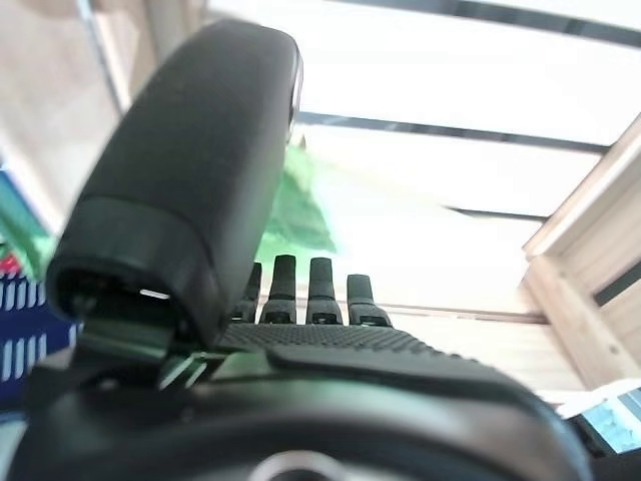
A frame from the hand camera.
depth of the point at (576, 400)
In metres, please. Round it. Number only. 0.24
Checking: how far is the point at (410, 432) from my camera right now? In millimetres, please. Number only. 45
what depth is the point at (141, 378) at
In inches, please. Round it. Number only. 2
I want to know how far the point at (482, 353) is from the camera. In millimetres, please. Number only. 263
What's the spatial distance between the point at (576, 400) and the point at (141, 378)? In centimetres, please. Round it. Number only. 33
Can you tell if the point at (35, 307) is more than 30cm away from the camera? yes
